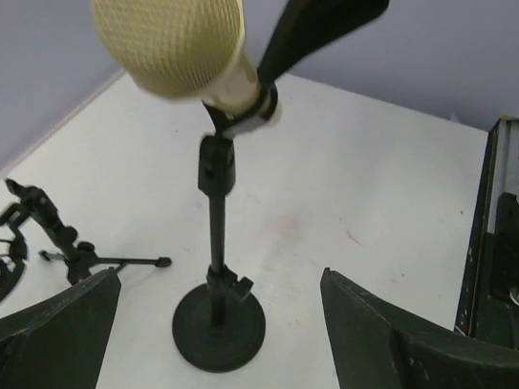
Where's the tripod at 218,319 relative to the claw, left or right?

Left, no doubt.

How far should the end effector advance along its axis to be level with the tripod at 218,319?

Approximately 12.7 cm.

How far do I shift left or right to line up with the cream-yellow microphone?

Probably 1.0 cm left.

Distance the end effector must still advance to draw even with the cream-yellow microphone?

It's 3.4 cm.

